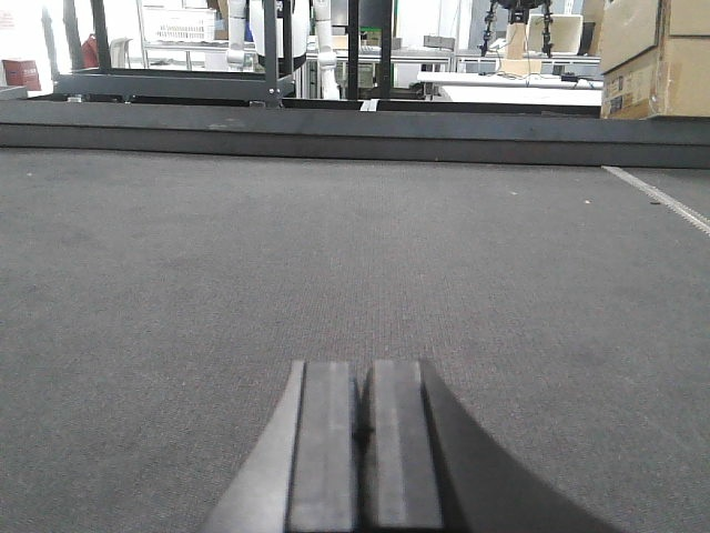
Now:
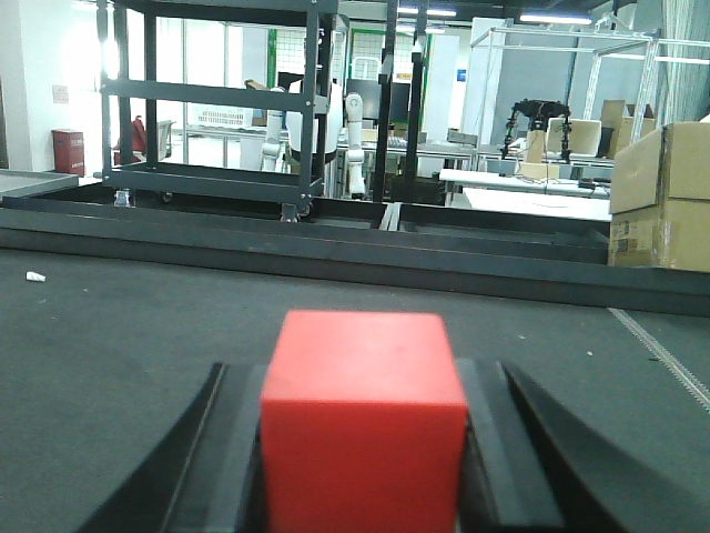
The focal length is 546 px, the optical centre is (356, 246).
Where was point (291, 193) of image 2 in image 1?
[258, 90]
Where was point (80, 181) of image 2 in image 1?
[29, 93]
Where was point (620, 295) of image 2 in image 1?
[616, 152]
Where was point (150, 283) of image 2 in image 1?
[103, 167]
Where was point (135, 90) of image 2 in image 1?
out of view
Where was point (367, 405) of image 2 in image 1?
out of view
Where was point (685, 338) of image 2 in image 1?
[686, 185]
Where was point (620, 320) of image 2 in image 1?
[616, 175]
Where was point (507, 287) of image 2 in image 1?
[495, 152]
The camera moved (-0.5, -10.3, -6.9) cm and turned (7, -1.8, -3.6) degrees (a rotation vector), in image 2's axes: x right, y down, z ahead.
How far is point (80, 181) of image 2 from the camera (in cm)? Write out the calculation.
Same point in image 1: (29, 93)
Lens distortion: small
Without the rotation = (29, 93) rotated by (-7, 1.8, 3.6) degrees = (68, 146)
Disparity in y = 146 − 181 = -35 px
Pixels from centre = 146 − 246 = -100 px
Depth = (focal length × move down − pixels from centre × move ahead) ÷ disparity = (546 × (-10.3) − (-100) × (-6.9)) ÷ (-35) = (-5623.8 − 690) ÷ (-35) = -6313.8 ÷ (-35) = 180.4 cm
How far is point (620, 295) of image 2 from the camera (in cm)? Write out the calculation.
Same point in image 1: (616, 152)
Lens distortion: small
Without the rotation = (616, 152) rotated by (-7, 1.8, 3.6) degrees = (638, 236)
Disparity in y = 236 − 295 = -59 px
Pixels from centre = 236 − 246 = -10 px
Depth = (focal length × move down − pixels from centre × move ahead) ÷ disparity = (546 × (-10.3) − (-10) × (-6.9)) ÷ (-59) = (-5623.8 − 69) ÷ (-59) = -5692.8 ÷ (-59) = 96.5 cm
